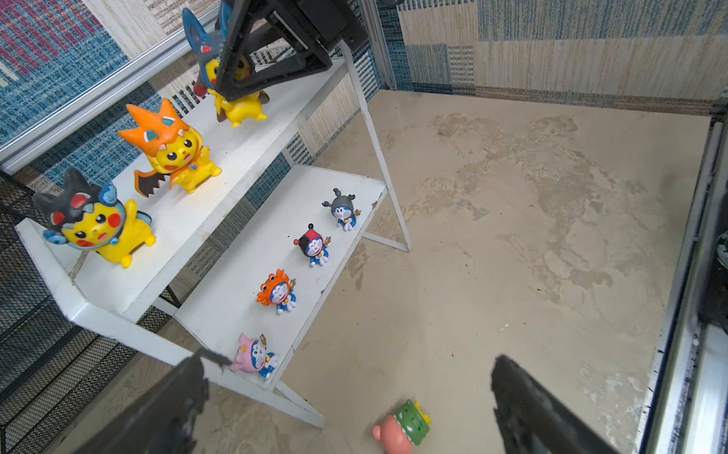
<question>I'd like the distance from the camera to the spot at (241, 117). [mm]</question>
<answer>About 222 millimetres.</answer>
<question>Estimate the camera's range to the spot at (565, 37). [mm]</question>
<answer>About 584 millimetres.</answer>
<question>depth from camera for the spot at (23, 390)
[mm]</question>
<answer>About 507 millimetres.</answer>
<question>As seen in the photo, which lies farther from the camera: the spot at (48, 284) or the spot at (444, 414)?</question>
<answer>The spot at (444, 414).</answer>
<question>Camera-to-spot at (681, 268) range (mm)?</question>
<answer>About 402 millimetres.</answer>
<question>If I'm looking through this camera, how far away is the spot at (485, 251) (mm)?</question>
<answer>About 497 millimetres.</answer>
